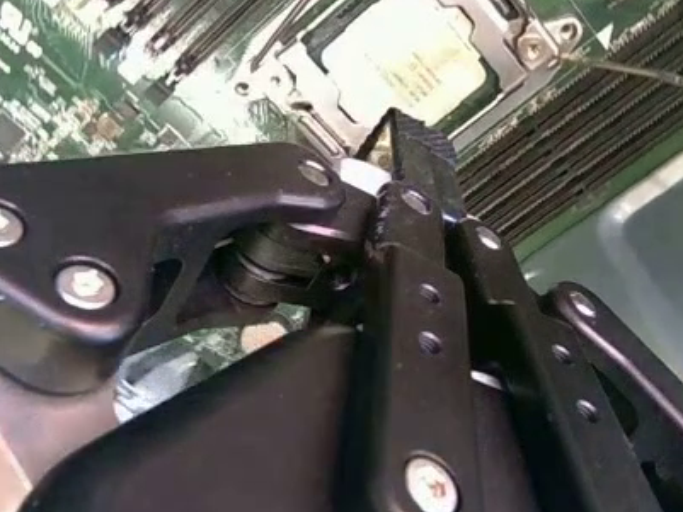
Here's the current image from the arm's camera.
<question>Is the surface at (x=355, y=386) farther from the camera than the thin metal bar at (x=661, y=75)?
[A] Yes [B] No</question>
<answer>B</answer>
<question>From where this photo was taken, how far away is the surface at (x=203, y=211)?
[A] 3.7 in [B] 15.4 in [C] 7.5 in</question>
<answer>A</answer>
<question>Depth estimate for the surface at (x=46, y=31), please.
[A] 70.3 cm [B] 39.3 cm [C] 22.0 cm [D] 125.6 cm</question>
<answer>C</answer>
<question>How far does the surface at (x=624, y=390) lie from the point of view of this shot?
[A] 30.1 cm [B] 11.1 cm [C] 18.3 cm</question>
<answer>B</answer>
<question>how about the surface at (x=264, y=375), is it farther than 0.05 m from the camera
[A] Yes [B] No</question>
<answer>A</answer>
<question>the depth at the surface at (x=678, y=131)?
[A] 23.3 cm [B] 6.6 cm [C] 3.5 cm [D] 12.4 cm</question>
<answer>A</answer>
